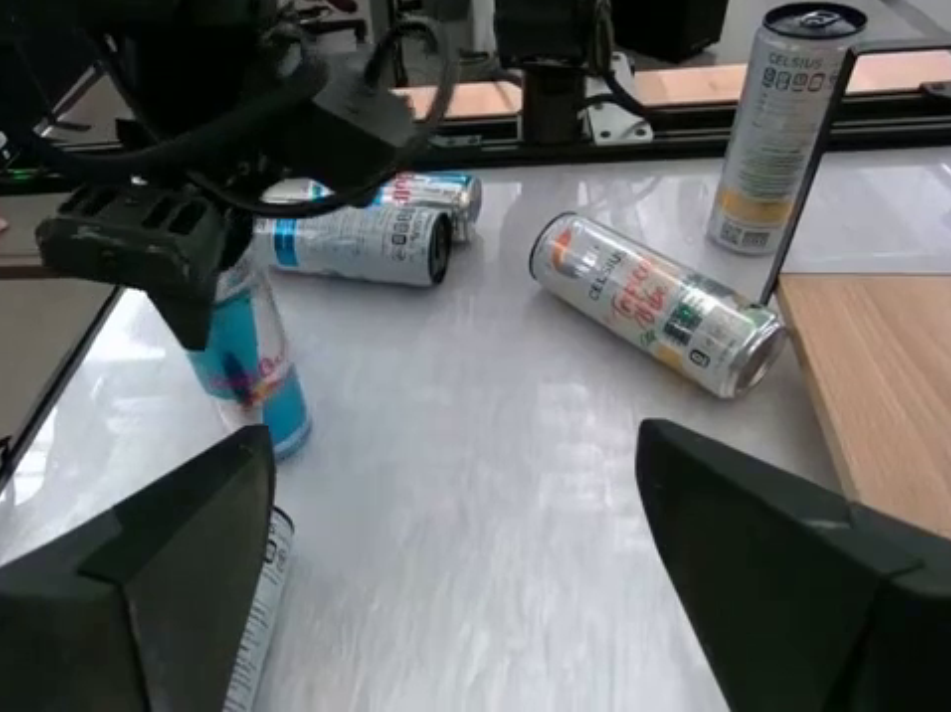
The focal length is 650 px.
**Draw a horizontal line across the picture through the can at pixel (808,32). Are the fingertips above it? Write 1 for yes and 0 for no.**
0

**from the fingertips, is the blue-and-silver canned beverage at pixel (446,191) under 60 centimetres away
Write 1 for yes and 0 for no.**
1

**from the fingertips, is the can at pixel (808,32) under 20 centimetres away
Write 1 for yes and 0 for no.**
0

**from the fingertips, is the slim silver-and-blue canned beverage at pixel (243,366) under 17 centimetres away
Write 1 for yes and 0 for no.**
0

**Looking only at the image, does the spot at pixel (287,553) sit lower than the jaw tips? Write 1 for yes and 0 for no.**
1

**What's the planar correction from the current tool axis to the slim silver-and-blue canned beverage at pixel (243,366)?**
left by 9.0 centimetres, then down by 7.2 centimetres

